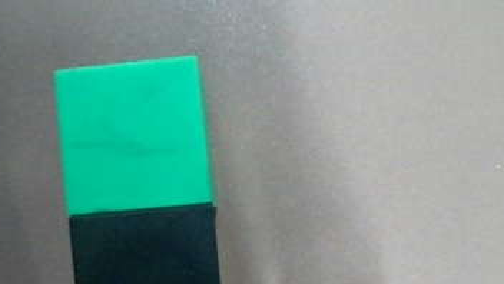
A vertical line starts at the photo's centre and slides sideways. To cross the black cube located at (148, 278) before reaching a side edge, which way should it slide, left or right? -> left
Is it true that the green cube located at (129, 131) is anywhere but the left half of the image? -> no
